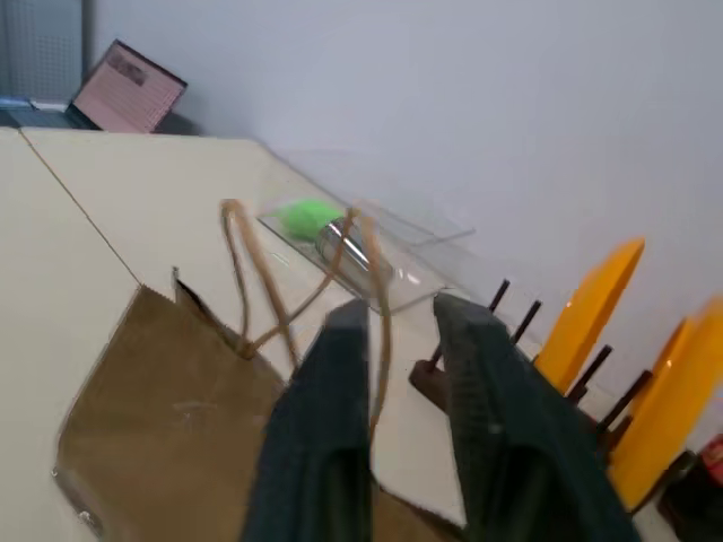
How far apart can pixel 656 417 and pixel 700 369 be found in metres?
0.047

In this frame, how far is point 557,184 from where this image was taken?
0.558m

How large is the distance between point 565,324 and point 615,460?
5.57 inches

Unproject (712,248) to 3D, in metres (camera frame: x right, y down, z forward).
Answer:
(0.374, -0.022, 0.461)

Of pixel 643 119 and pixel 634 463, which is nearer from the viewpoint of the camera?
pixel 634 463

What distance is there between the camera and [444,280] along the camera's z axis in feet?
2.208

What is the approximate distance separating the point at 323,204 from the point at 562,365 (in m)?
0.365

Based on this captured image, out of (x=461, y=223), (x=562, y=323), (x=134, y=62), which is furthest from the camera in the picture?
(x=134, y=62)

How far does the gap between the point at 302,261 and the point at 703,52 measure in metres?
0.488

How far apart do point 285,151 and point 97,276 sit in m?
0.500

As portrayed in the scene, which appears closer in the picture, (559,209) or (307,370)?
(307,370)

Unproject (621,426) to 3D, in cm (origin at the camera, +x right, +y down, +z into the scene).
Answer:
(22.4, 13.2, 37.1)

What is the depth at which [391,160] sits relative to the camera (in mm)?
699

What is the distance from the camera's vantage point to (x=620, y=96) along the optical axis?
50.4 cm

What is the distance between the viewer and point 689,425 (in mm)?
310

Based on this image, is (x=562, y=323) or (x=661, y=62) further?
(x=661, y=62)

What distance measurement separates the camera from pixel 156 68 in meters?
0.967

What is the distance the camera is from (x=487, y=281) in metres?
0.635

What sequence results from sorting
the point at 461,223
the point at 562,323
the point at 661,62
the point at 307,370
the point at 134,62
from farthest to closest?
1. the point at 134,62
2. the point at 461,223
3. the point at 661,62
4. the point at 562,323
5. the point at 307,370

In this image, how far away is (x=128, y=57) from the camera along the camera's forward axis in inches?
39.55

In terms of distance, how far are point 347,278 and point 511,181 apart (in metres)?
0.256

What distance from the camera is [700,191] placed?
0.465 meters

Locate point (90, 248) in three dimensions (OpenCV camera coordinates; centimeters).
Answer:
(-26.1, -2.1, 43.6)
